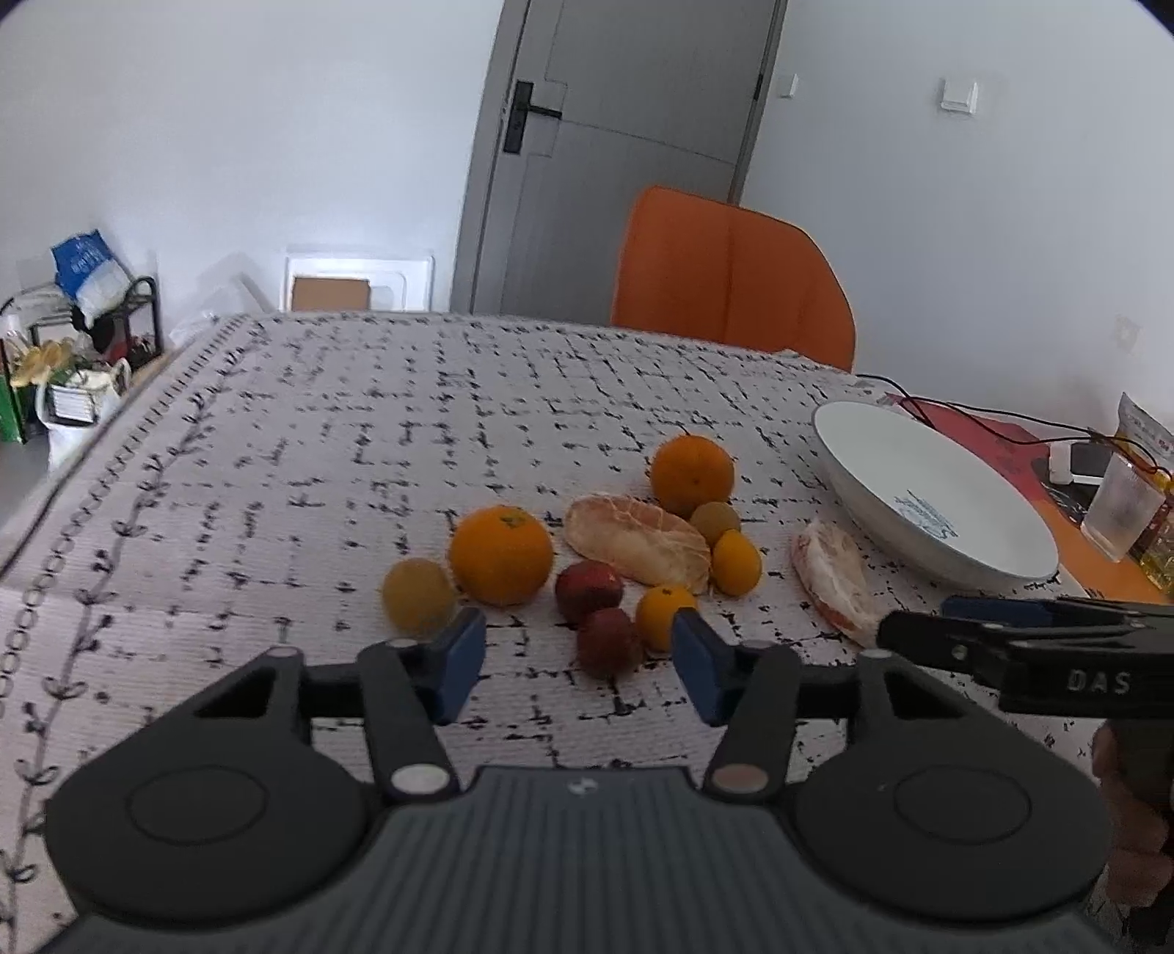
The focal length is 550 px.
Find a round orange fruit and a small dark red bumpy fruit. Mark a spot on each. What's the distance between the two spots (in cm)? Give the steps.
Round orange fruit: at (499, 551), depth ≈ 19.4 cm
Small dark red bumpy fruit: at (609, 650), depth ≈ 18.0 cm
Difference in the image plane ≈ 5.1 cm
Depth difference = 19.4 - 18.0 = 1.4 cm
Straight-line distance = √(difference in the image plane² + depth difference²) = √(5.1² + 1.4²) = 5.3 cm
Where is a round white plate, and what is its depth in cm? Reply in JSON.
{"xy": [915, 488], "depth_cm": 36.7}
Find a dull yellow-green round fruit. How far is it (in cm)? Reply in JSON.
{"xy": [417, 594], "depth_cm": 17.7}
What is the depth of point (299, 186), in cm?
128.5
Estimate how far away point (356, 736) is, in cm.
14.6
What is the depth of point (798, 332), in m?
0.860
